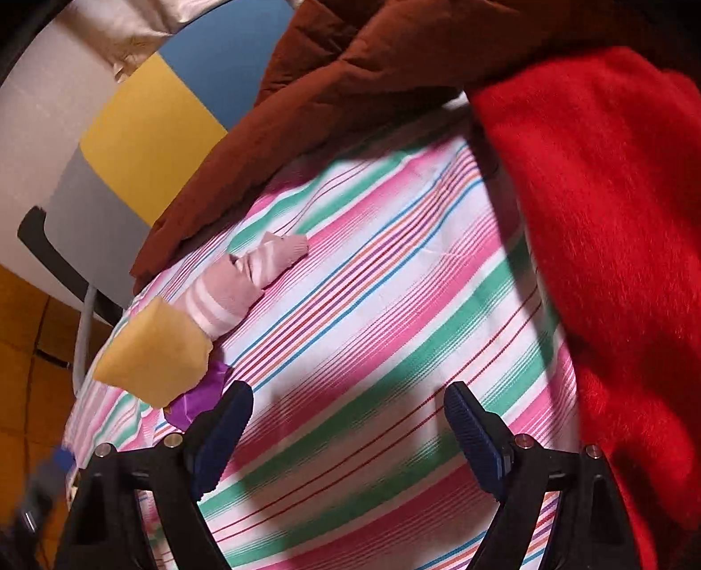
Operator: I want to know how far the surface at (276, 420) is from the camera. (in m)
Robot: Approximately 0.149 m.
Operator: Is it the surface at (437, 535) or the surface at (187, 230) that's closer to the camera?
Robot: The surface at (437, 535).
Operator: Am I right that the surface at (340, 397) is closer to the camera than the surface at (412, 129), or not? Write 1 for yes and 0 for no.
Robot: 1
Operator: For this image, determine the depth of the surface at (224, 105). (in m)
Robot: Approximately 0.581 m.
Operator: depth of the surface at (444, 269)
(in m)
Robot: Approximately 0.151 m.
